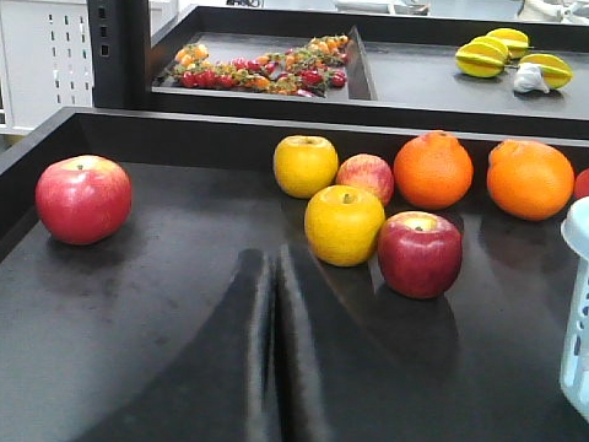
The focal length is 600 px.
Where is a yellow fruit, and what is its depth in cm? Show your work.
Position in the image: (306, 158)
Opposite edges: (274, 166), (336, 166)
Apparent size = 336 - 274 = 62 px
True size ~ 7.8 cm
Distance = focal length * true size / apparent size = 600 * 7.8 / 62 = 75.5 cm
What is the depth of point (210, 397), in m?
0.068
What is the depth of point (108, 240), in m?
0.653
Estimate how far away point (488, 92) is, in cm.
119.3
